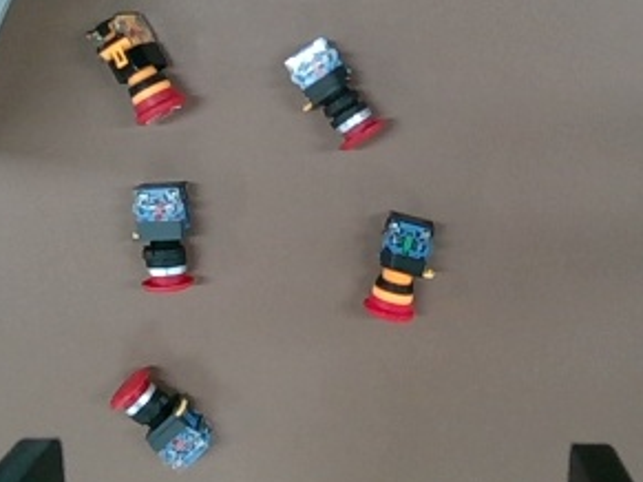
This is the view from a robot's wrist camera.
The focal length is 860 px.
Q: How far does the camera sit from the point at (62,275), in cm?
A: 66.4 centimetres from the camera.
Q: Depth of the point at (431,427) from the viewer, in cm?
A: I'd estimate 67.9 centimetres.
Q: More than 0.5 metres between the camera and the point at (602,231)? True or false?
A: true
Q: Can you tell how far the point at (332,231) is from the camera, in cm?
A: 64.4 centimetres, roughly.
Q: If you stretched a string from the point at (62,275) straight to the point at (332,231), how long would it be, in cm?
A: About 20.8 centimetres.
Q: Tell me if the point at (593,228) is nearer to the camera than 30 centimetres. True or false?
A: false
